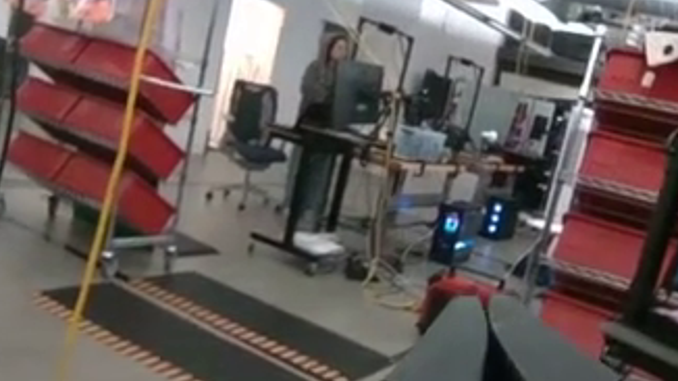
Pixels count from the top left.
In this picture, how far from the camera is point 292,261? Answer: 179.3in
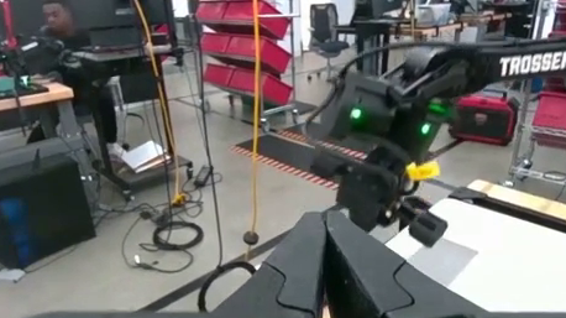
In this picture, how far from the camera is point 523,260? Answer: 25.1in
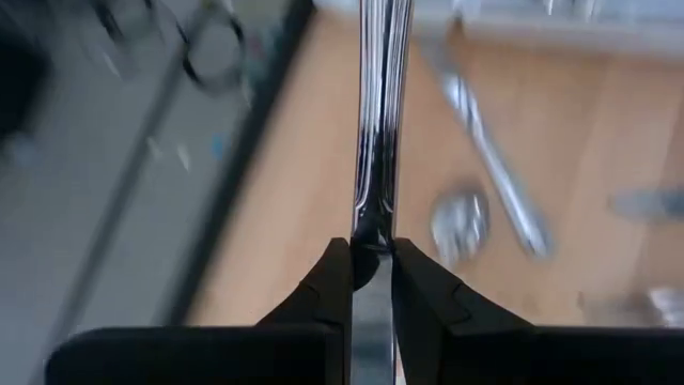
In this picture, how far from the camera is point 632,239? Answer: 8.9in
